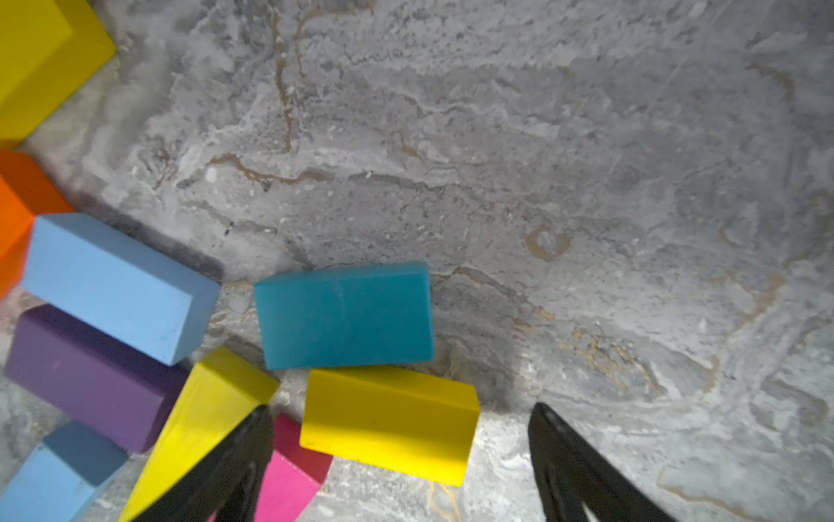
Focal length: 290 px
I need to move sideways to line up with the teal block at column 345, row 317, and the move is 2.0 cm to the left.
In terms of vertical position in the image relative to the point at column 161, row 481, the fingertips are further up.
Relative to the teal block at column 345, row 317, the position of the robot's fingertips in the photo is lower.
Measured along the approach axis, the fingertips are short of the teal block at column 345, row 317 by 1.7 cm.
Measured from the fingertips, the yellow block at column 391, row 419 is 0.8 cm away.
